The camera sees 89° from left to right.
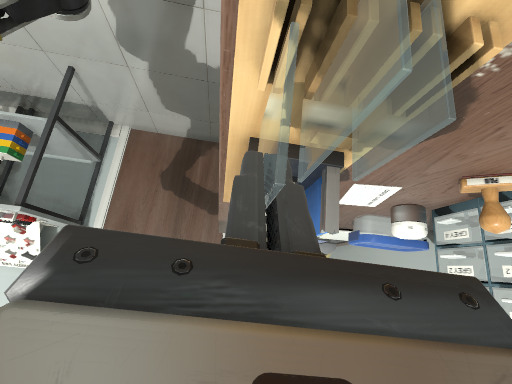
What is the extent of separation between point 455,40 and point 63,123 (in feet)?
5.456

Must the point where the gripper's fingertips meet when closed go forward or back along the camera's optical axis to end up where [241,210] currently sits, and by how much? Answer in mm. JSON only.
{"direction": "back", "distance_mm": 53}

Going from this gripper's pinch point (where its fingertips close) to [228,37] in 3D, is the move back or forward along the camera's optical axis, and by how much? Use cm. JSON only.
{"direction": "forward", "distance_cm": 3.4}

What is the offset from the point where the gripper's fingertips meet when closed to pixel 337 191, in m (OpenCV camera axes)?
(0.090, 0.013, 0.151)

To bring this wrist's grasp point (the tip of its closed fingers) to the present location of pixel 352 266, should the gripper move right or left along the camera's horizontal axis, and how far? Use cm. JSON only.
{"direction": "right", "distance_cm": 2.1}

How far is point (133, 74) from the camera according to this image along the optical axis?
4.504 feet

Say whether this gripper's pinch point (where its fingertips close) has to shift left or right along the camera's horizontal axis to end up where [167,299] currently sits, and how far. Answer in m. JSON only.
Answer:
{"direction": "left", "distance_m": 0.022}

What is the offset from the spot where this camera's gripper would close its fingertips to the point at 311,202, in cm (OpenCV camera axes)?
(7.3, 2.9, 21.5)

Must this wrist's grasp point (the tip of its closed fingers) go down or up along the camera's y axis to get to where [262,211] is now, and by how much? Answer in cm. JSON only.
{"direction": "down", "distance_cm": 2.2}

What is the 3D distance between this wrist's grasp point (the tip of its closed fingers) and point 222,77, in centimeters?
11.8

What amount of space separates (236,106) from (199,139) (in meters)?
1.830

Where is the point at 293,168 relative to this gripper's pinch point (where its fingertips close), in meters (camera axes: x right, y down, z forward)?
(0.043, -0.016, 0.177)

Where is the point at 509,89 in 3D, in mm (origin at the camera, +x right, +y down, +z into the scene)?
(198, -80, 204)

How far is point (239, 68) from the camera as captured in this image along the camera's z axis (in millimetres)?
202

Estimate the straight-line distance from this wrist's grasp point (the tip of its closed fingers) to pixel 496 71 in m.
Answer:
0.188

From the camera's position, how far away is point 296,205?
0.108m

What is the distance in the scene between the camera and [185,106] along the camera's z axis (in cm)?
160.1

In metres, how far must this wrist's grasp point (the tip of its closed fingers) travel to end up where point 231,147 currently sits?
0.193

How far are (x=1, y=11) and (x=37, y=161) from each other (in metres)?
1.001

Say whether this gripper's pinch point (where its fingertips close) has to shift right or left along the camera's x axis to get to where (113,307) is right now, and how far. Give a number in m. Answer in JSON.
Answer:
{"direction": "left", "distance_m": 0.032}
